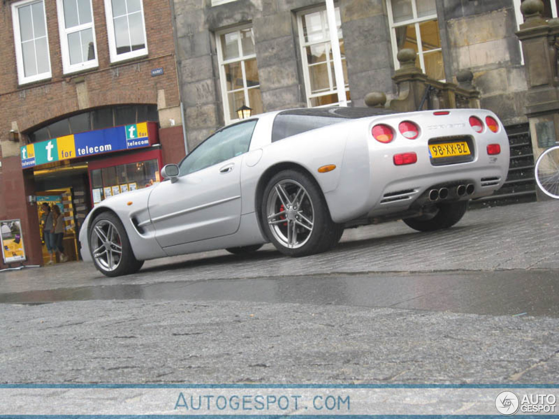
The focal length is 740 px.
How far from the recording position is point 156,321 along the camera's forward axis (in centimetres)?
410

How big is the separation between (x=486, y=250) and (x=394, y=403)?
135 inches

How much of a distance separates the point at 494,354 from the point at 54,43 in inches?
835

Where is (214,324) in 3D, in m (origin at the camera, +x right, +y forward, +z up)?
(-0.33, 3.77, -0.58)

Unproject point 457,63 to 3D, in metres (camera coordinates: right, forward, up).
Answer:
(3.75, 15.69, 3.09)

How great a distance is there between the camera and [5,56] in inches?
887

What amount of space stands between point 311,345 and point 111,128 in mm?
18347

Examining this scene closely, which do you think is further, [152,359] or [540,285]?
[540,285]

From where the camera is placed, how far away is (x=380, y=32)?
55.1 feet

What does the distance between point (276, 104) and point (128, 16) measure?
531 centimetres

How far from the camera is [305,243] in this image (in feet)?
22.1

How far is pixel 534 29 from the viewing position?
37.1 ft

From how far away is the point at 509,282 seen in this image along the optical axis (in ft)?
13.0

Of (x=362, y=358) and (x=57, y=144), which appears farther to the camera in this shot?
(x=57, y=144)

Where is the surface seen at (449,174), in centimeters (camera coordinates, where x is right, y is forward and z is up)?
(149, 654, 31)

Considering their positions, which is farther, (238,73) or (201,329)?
(238,73)

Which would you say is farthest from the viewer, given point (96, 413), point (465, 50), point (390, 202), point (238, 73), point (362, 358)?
point (238, 73)

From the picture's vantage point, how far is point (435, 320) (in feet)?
10.6

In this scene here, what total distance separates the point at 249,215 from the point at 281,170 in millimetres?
575

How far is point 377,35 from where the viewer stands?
16.8 metres

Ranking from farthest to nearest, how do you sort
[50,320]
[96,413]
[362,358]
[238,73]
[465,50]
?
[238,73]
[465,50]
[50,320]
[362,358]
[96,413]

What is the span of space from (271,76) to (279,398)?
1680 cm

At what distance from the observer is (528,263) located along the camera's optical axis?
14.6 feet
